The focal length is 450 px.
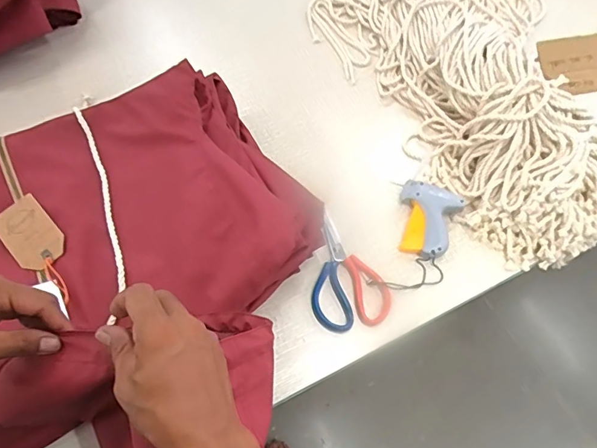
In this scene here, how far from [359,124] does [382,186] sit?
0.128 m

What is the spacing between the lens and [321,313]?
2.052 ft

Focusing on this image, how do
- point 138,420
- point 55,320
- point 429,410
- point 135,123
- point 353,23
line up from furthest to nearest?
1. point 429,410
2. point 353,23
3. point 135,123
4. point 55,320
5. point 138,420

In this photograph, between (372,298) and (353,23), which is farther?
(353,23)

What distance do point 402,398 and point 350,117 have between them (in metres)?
0.852

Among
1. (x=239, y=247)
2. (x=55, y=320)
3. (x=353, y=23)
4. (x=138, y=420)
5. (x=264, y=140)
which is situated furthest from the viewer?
(x=353, y=23)

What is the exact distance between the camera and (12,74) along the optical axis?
76.6 centimetres

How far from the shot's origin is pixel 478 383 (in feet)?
4.184

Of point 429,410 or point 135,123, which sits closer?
point 135,123

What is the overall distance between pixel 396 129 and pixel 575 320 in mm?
1083

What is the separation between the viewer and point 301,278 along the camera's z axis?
0.645 metres

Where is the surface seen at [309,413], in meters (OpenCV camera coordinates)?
(0.030, 0.540, 1.253)

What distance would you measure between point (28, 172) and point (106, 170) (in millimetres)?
92

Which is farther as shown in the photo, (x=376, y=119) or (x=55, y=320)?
(x=376, y=119)

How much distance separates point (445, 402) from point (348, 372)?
0.928 ft

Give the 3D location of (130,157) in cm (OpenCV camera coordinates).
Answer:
(-22.0, -8.6, 59.4)

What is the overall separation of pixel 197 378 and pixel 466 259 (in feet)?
1.613

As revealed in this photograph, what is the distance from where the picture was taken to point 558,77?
67.9 centimetres

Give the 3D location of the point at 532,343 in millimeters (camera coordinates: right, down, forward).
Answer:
(709, 363, 1358)

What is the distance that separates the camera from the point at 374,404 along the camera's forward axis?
4.145ft

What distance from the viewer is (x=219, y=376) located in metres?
0.307

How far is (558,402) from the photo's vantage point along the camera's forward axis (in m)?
1.275

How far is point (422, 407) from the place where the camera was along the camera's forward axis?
1.255m
